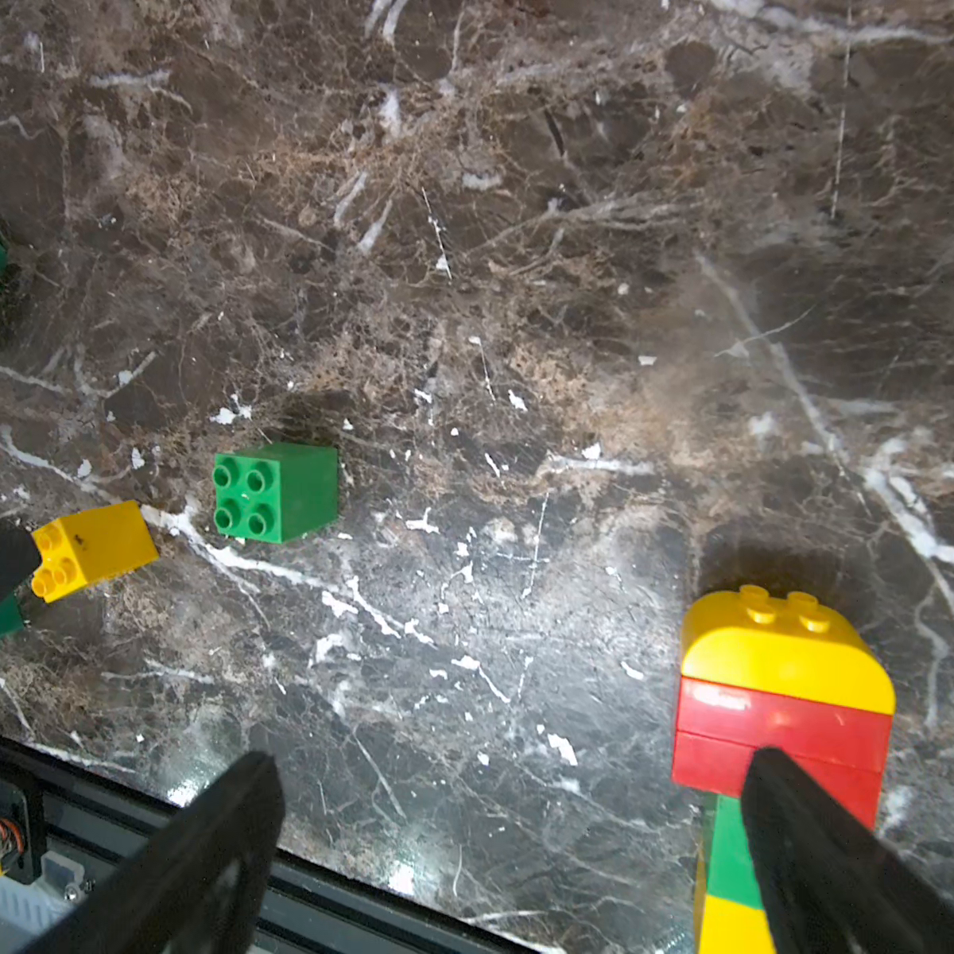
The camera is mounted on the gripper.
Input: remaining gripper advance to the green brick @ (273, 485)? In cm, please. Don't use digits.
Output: twelve centimetres
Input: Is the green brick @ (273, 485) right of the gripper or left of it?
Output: left
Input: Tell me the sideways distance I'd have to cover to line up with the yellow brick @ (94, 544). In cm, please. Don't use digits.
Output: left twenty centimetres
